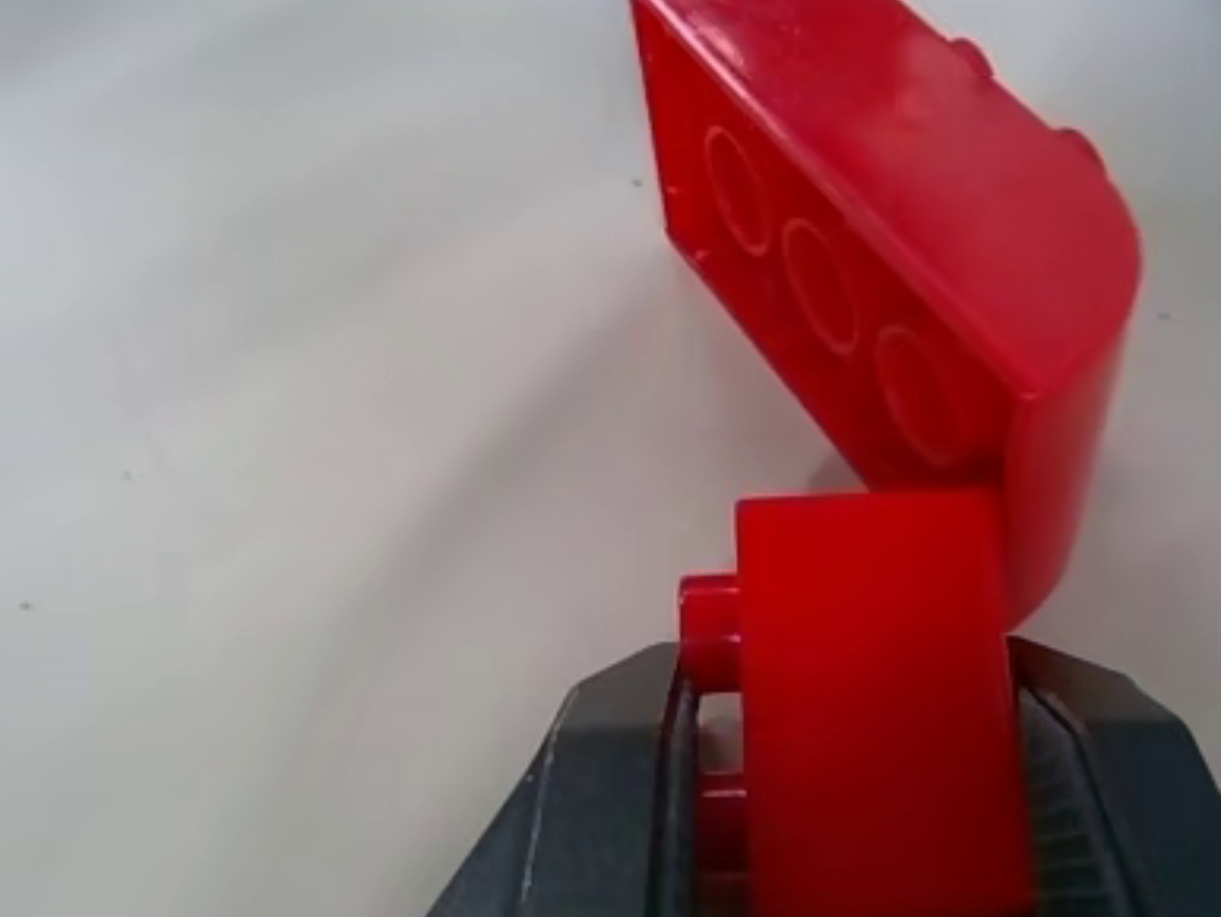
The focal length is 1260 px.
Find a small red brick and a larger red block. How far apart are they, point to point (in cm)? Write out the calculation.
Small red brick: at (868, 703), depth ≈ 8.3 cm
Larger red block: at (887, 219), depth ≈ 9.6 cm
Gap in the image plane ≈ 3.6 cm
Depth gap = 9.6 - 8.3 = 1.3 cm
Distance = sqrt(gap in the image plane^2 + depth gap^2) = sqrt(3.6^2 + 1.3^2) = 3.8 cm
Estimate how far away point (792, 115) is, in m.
0.103
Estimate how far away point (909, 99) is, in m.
0.105
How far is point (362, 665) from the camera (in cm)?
11.6
